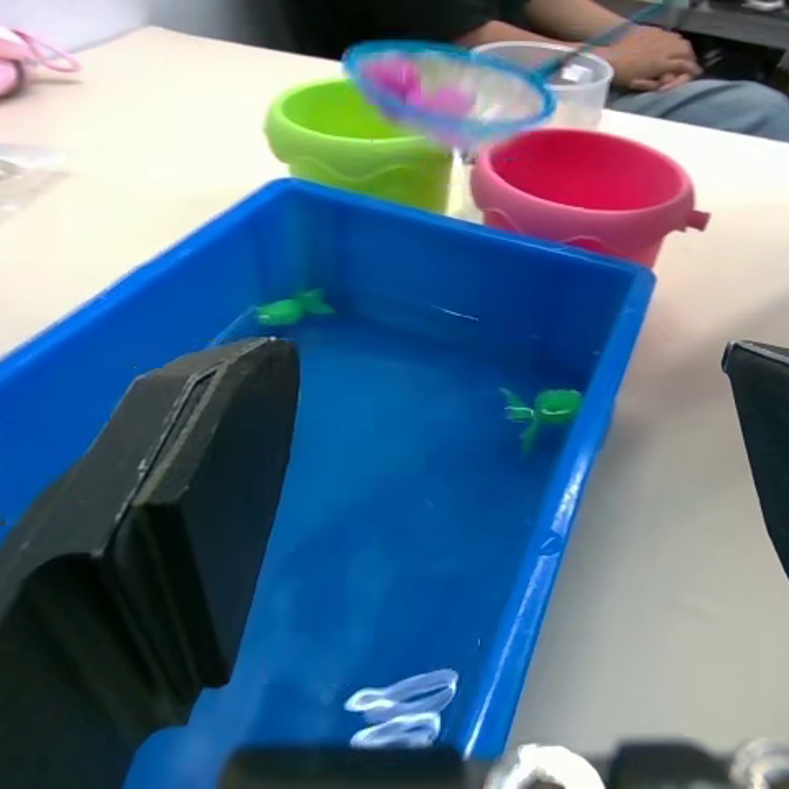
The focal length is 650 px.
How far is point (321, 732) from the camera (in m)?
0.183
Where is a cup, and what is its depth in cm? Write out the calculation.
Pixel: (334, 140)
Opposite edges: (268, 115), (450, 161)
Size in pixels = √((450 − 268)² + (161 − 115)²) = 188 px
Physical size ≈ 9.8 cm
Depth = focal length × physical size / size in pixels = 650 × 9.8 / 188 = 33.9 cm
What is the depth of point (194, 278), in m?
0.268
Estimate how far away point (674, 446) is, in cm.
29.9
